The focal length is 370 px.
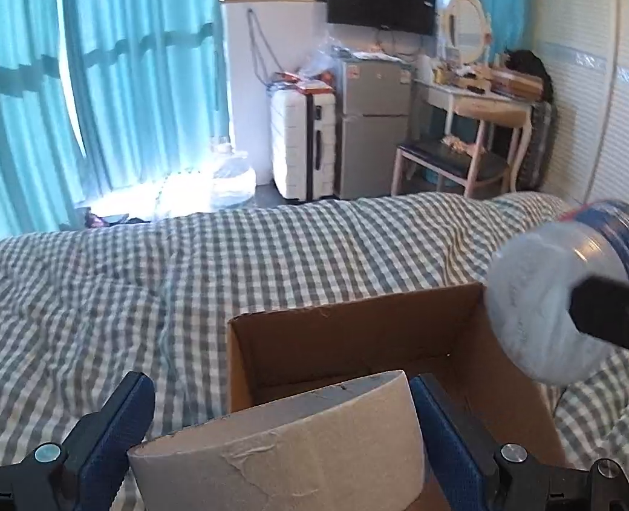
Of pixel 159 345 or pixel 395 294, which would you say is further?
pixel 159 345

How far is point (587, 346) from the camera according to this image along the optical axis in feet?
0.333

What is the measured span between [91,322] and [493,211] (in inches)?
25.80

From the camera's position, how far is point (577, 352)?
0.105 metres

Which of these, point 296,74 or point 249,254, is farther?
point 296,74

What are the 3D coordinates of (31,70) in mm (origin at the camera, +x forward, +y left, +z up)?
(1110, 1187, 835)

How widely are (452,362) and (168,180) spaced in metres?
1.852

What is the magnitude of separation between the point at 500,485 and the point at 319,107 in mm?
1839

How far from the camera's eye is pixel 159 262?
19.04 inches

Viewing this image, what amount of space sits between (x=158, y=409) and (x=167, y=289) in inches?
6.53

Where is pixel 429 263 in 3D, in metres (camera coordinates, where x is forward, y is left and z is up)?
(0.468, -0.150, -0.009)

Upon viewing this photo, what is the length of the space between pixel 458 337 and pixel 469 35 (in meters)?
2.475

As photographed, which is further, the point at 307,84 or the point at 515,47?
the point at 515,47

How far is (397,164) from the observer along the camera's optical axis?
67.34 inches

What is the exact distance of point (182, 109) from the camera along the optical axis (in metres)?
2.004

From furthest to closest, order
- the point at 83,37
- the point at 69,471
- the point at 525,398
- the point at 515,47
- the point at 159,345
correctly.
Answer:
the point at 515,47 → the point at 83,37 → the point at 159,345 → the point at 525,398 → the point at 69,471

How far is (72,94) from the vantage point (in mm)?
1619

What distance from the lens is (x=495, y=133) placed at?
236.6 cm

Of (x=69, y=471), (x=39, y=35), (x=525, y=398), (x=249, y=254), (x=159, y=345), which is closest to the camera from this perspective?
(x=69, y=471)

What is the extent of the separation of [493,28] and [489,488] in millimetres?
2877

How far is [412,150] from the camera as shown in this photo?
1.645m

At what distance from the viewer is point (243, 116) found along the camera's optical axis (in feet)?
6.784

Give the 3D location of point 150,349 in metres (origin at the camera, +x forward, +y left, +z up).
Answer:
(0.363, 0.175, -0.101)
